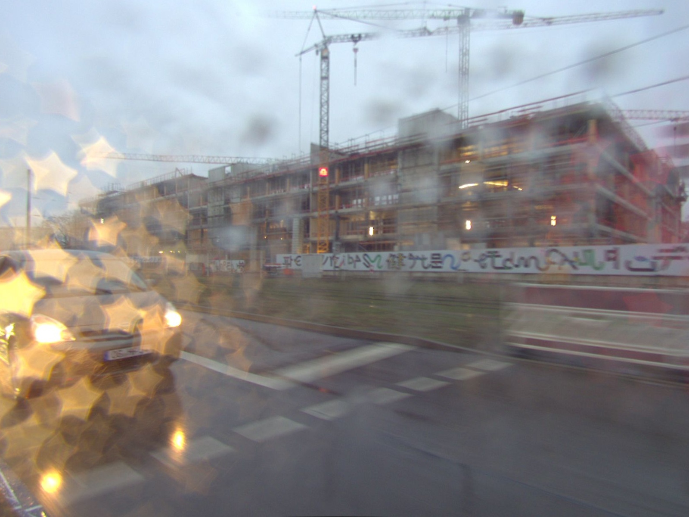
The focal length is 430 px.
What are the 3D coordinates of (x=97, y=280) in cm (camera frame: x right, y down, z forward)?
(-418, 36, 722)

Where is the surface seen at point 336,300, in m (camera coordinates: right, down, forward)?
(-0.29, 1.58, 16.85)

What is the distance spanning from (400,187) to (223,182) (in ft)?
126

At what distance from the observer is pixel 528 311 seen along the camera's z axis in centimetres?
1249

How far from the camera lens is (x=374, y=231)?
57192 millimetres

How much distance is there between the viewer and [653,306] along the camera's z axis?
17.6 feet

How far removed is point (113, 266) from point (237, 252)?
73279 millimetres

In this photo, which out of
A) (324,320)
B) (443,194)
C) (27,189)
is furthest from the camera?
(443,194)

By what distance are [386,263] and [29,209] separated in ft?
114

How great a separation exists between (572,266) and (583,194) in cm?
1425

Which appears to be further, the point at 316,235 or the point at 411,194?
the point at 316,235

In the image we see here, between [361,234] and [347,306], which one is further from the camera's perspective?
[361,234]

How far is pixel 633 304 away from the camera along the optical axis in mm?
5510

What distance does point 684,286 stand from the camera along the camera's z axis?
5.17 meters

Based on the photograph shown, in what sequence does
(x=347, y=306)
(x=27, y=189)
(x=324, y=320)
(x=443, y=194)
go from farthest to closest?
(x=443, y=194)
(x=27, y=189)
(x=347, y=306)
(x=324, y=320)

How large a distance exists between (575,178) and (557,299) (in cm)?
4040

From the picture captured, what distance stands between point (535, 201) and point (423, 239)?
42.7 feet

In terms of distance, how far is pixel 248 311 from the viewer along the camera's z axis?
11.0 m

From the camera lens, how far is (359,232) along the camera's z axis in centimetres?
5871

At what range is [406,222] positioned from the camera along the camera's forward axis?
176ft

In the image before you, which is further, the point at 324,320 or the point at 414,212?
the point at 414,212

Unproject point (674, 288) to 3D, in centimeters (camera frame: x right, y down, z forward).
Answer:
(397, 35, 523)

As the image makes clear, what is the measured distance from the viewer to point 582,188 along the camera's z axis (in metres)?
40.5
